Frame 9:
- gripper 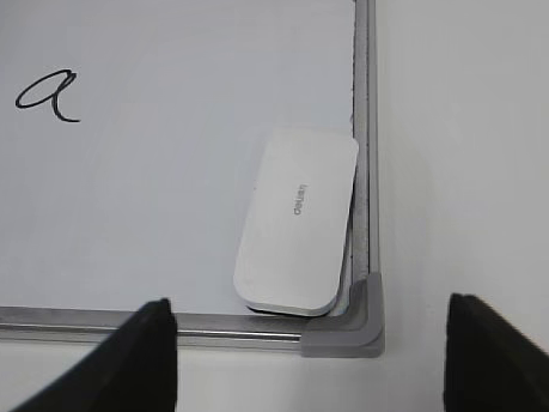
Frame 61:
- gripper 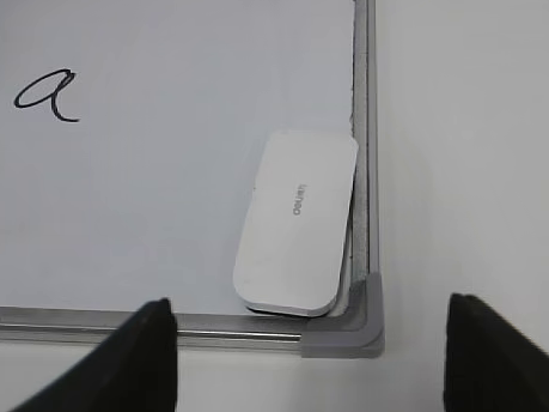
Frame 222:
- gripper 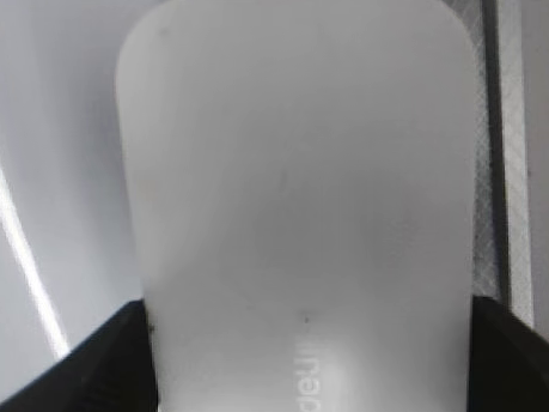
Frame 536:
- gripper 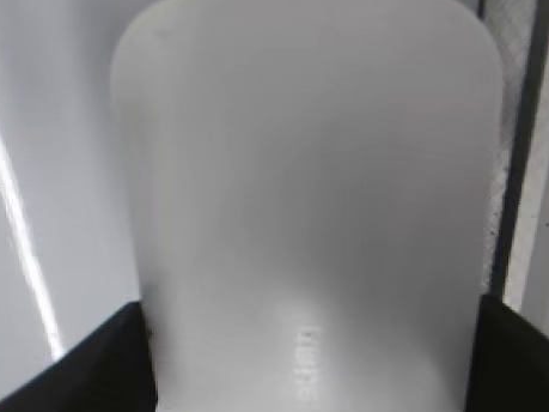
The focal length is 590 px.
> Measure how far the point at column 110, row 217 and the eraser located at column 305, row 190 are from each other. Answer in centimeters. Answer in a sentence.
Going straight from the point at column 110, row 217 to the eraser located at column 305, row 190 covers 6.8 centimeters.
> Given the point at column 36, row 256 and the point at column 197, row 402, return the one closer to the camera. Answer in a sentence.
Comparing the point at column 36, row 256 and the point at column 197, row 402, the smaller distance from the camera belongs to the point at column 197, row 402.
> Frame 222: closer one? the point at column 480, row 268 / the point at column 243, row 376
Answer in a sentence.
Between the point at column 480, row 268 and the point at column 243, row 376, the lens is nearest to the point at column 243, row 376.
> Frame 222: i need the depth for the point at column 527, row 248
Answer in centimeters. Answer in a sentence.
By my estimate, the point at column 527, row 248 is 13.8 centimeters from the camera.
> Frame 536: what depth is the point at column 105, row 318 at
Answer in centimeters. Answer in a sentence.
From the lens, the point at column 105, row 318 is about 16.4 centimeters away.
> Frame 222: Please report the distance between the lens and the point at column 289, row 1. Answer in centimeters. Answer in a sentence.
The point at column 289, row 1 appears at a camera distance of 9.3 centimeters.
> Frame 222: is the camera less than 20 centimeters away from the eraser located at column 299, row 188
yep
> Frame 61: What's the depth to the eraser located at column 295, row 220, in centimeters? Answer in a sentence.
The eraser located at column 295, row 220 has a depth from the camera of 36.2 centimeters.
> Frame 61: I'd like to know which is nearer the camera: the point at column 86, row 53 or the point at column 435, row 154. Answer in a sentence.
Of the point at column 86, row 53 and the point at column 435, row 154, the lower depth value goes to the point at column 435, row 154.
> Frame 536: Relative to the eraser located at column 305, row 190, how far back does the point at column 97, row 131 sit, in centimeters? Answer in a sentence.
The range offset of the point at column 97, row 131 beyond the eraser located at column 305, row 190 is 4.0 centimeters.
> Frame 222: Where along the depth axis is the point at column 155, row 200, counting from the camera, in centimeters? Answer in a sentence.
Seen from the camera, the point at column 155, row 200 lies at a depth of 10.5 centimeters.
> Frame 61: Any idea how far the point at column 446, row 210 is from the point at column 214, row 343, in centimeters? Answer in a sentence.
The distance separating the point at column 446, row 210 and the point at column 214, row 343 is roughly 17.1 centimeters.
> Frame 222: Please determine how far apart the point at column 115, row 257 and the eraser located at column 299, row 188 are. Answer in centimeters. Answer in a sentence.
Taking depth into account, the point at column 115, row 257 and the eraser located at column 299, row 188 are 6.9 centimeters apart.
